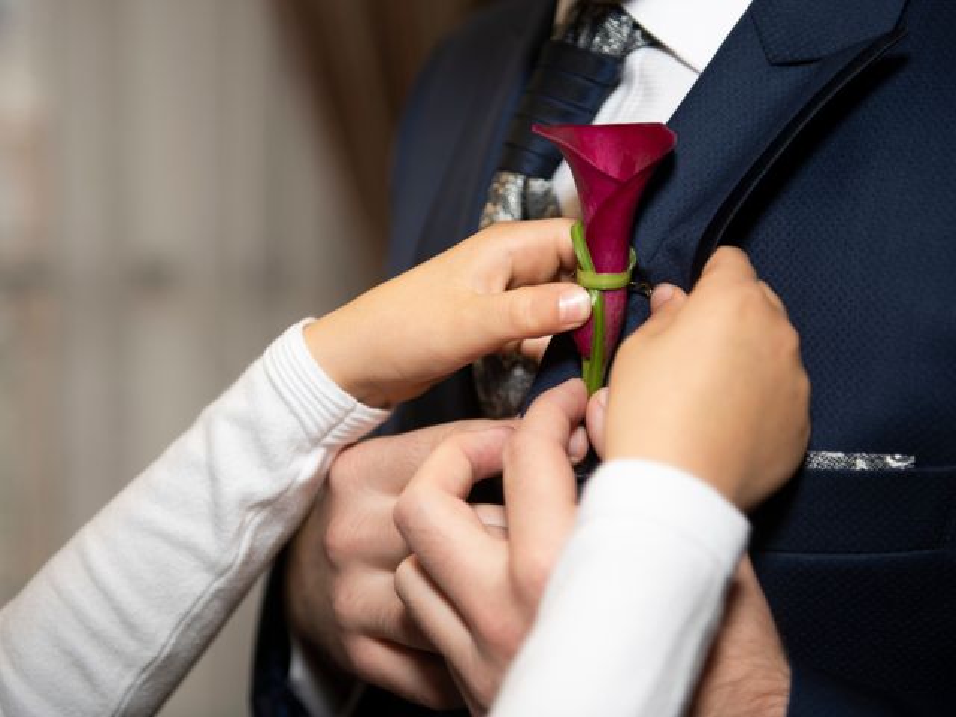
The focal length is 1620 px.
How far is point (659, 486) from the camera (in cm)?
52.0
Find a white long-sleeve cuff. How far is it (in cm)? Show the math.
Position in the image: (315, 392)
Edge pixels: (272, 342), (359, 438)
Span in pixels = √((359 - 272)² + (438 - 342)²) = 130 px
Actual span ≈ 5.2 cm
Distance from the camera = focal length × actual span / span in pixels = 1620 × 5.2 / 130 = 64.8 cm
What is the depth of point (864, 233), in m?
0.638
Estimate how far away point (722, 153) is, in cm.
63.4
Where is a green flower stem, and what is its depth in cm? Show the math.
Position in the image: (598, 308)
Edge pixels: (578, 221), (598, 390)
Span in pixels = √((598 - 578)² + (390 - 221)²) = 170 px
Actual span ≈ 6.5 cm
Distance from the camera = focal length × actual span / span in pixels = 1620 × 6.5 / 170 = 61.9 cm
